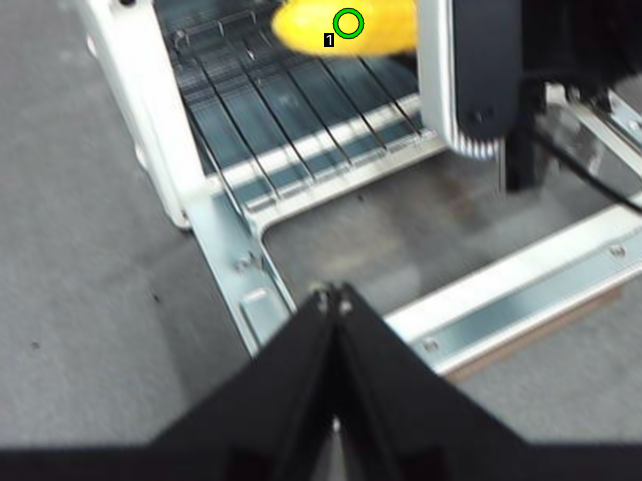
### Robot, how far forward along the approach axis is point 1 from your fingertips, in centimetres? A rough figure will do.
23

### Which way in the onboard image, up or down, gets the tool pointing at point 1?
up

